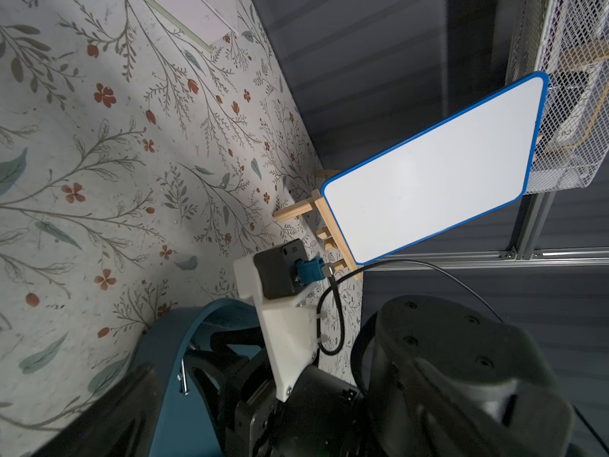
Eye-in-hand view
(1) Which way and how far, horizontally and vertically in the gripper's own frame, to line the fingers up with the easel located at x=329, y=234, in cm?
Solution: Right by 8.7cm, down by 11.8cm.
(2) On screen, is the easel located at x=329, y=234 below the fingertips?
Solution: No.
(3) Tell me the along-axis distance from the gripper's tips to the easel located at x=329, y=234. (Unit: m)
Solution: 0.324m.
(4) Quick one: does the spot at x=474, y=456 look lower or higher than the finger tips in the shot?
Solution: Lower.
